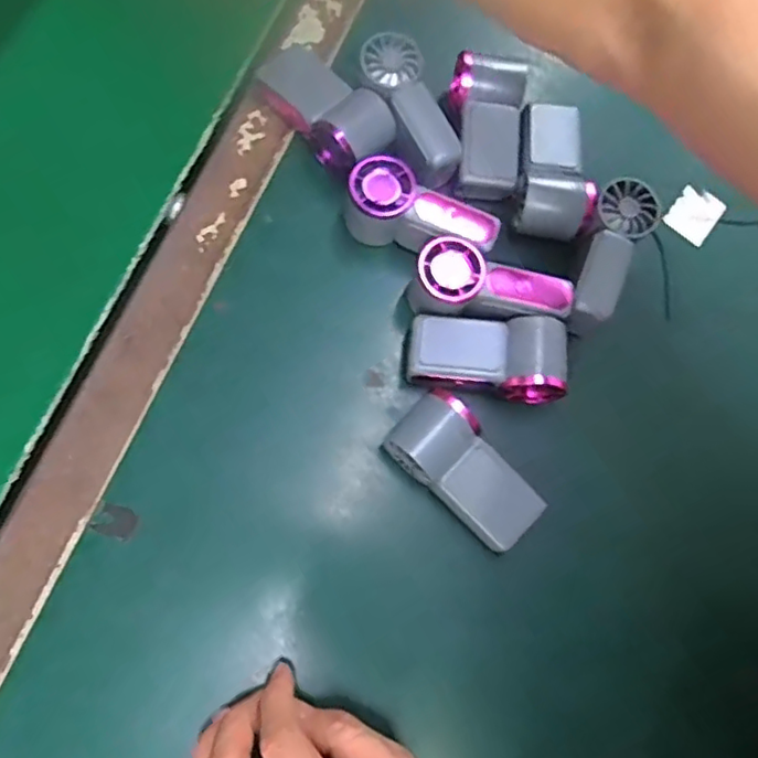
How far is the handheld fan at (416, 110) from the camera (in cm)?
43.3
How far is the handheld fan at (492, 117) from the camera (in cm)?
44.0
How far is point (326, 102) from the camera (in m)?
0.421
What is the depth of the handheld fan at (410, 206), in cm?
41.4
